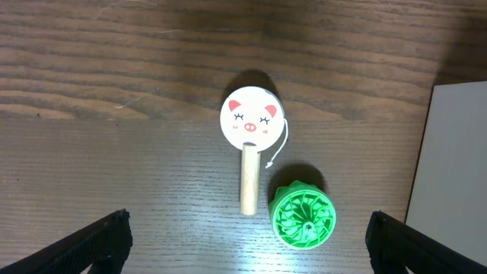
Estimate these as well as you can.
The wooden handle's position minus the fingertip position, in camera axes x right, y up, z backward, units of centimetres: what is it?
0.6, 2.0, -9.6

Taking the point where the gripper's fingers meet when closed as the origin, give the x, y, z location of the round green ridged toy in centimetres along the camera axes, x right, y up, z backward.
4.4, -2.1, -9.5

